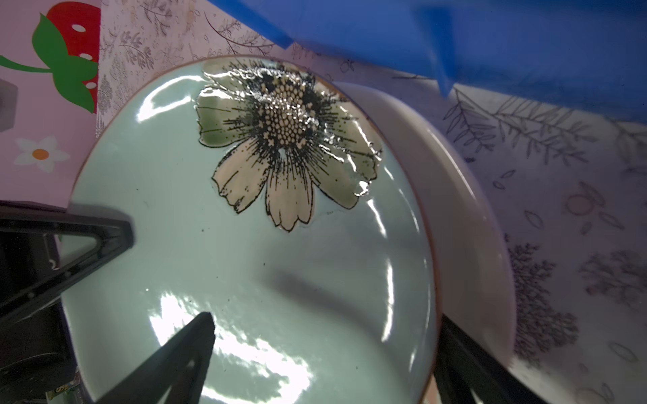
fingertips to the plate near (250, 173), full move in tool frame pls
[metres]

Go 0.04 meters left, 0.04 meters up and 0.05 meters forward.

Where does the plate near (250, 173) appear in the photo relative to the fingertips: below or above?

In the photo, the plate near (250, 173) is above the fingertips.

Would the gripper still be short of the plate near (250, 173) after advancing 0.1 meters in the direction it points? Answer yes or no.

no

